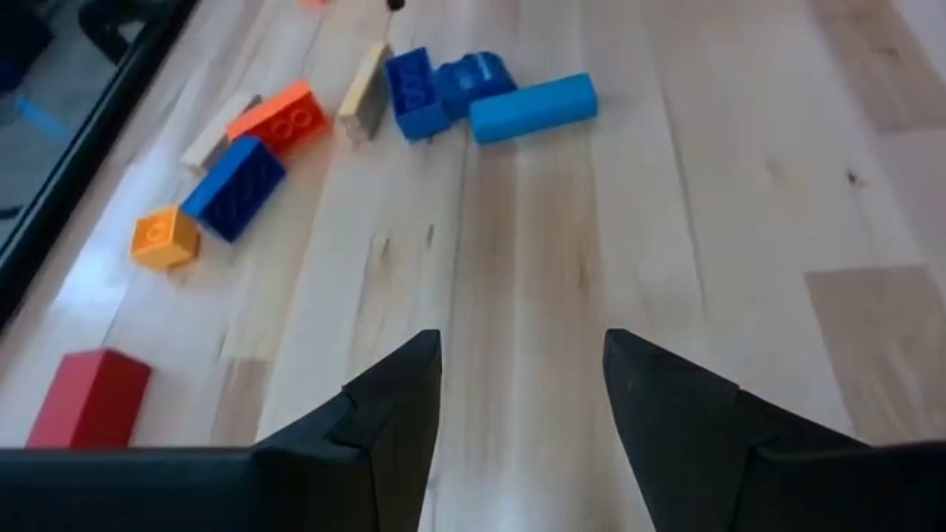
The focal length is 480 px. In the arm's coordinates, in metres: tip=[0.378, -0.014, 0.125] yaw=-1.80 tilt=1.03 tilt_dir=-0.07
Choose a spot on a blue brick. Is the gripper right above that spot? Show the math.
Blue brick: at (231, 192)
Going straight down, the gripper lands at: (570, 479)
Gap right in the image ~ -0.190 m
Gap up in the image ~ 0.173 m
Image right, in the arm's axes = (cos(yaw), sin(yaw)) = (cos(-1.80), sin(-1.80)) = (-0.227, -0.974)
Image up, in the arm's axes = (-sin(yaw), cos(yaw)) = (0.974, -0.227)
Move = gap right * image right + gap up * image up = -0.190 * (-0.227, -0.974) + 0.173 * (0.974, -0.227) = (0.212, 0.146) m
Goal = tip + move = (0.378, -0.014) + (0.212, 0.146) = (0.590, 0.132) m
Length of the move = sqrt(0.212**2 + 0.146**2) = 0.257 m
Lined up (within 0.02 m)? 0.257 >= 0.02, so no
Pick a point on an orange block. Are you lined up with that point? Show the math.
Orange block: at (287, 118)
Going straight down, the gripper lands at: (570, 479)
Gap right in the image ~ -0.162 m
Gap up in the image ~ 0.234 m
Image right, in the arm's axes = (cos(yaw), sin(yaw)) = (cos(-1.80), sin(-1.80)) = (-0.227, -0.974)
Image up, in the arm's axes = (-sin(yaw), cos(yaw)) = (0.974, -0.227)
Move = gap right * image right + gap up * image up = -0.162 * (-0.227, -0.974) + 0.234 * (0.974, -0.227) = (0.265, 0.105) m
Goal = tip + move = (0.378, -0.014) + (0.265, 0.105) = (0.643, 0.091) m
Length of the move = sqrt(0.265**2 + 0.105**2) = 0.285 m
Lined up (within 0.02 m)? 0.285 >= 0.02, so no
